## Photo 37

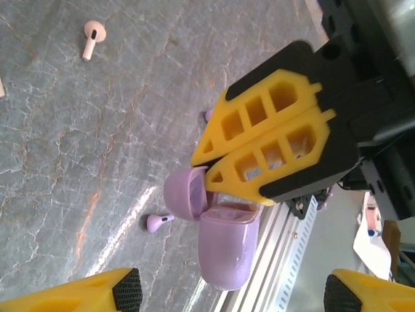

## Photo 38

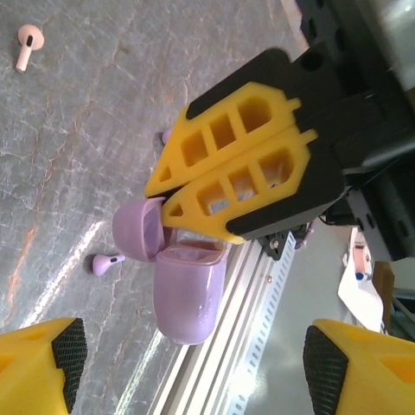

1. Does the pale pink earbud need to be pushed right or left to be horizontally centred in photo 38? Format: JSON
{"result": "right"}
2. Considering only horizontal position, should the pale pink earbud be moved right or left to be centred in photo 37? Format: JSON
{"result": "right"}
